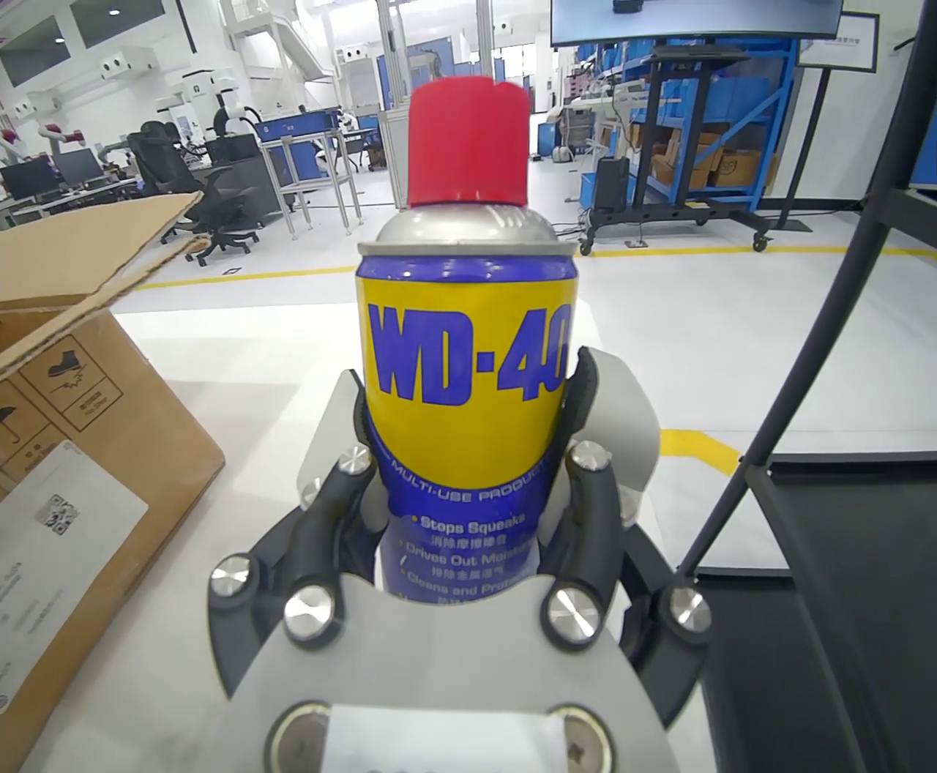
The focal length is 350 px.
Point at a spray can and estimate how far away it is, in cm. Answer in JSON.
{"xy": [466, 285], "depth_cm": 7.6}
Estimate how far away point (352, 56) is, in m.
4.642
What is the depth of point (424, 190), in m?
0.085
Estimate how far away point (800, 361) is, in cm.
35.5
